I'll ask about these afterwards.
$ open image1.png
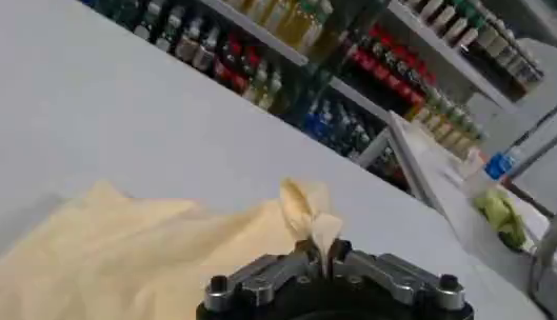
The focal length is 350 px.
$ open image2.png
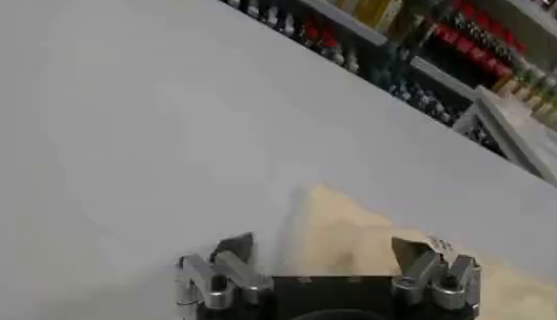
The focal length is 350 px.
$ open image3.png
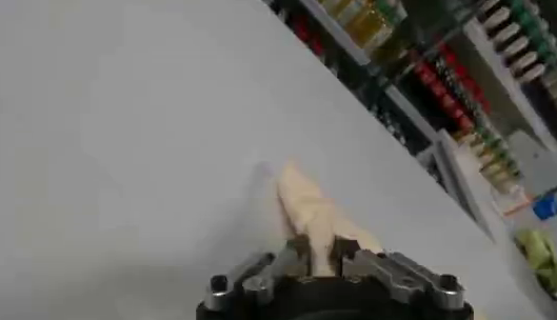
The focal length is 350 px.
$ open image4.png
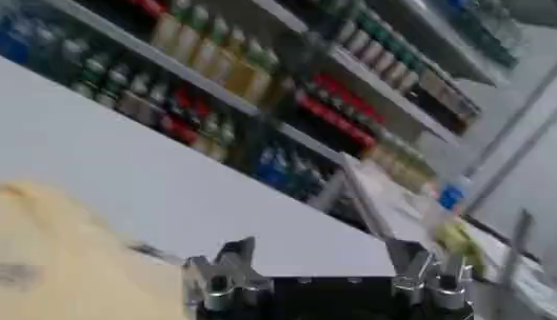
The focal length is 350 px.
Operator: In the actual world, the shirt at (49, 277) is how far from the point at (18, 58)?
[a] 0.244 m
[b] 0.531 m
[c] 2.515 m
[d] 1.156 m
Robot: [d]
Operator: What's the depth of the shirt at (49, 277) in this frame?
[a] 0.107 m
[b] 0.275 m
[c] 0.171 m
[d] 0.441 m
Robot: [b]
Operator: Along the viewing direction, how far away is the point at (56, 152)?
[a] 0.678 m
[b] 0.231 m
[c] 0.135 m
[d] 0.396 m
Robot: [d]
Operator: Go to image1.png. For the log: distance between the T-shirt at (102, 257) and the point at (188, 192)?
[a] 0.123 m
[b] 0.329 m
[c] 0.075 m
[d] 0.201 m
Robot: [a]
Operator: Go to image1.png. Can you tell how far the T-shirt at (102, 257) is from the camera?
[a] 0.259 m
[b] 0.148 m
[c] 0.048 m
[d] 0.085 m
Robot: [a]
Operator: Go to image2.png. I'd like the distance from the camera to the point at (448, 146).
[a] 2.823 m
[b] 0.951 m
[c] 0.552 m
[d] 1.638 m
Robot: [c]
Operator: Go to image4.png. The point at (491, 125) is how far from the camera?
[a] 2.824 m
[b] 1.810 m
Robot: [b]
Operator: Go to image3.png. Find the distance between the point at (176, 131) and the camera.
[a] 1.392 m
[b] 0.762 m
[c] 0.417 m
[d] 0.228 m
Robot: [d]
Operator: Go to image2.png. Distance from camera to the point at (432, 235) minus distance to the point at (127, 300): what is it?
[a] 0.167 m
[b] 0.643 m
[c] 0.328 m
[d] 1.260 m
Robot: [a]
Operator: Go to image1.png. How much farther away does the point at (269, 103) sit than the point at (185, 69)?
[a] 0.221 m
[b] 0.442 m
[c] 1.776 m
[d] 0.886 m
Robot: [d]
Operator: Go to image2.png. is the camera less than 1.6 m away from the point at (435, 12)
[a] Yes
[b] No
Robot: [a]
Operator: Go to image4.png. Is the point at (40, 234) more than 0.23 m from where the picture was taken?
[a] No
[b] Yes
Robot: [b]
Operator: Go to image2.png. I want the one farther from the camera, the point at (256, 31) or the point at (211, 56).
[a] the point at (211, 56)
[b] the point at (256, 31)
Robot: [b]
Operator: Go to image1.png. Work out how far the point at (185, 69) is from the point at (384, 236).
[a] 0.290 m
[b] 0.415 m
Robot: [b]
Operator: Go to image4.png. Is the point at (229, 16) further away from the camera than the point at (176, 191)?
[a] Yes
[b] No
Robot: [a]
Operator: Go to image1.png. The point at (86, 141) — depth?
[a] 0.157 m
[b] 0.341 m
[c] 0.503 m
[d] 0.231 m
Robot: [b]
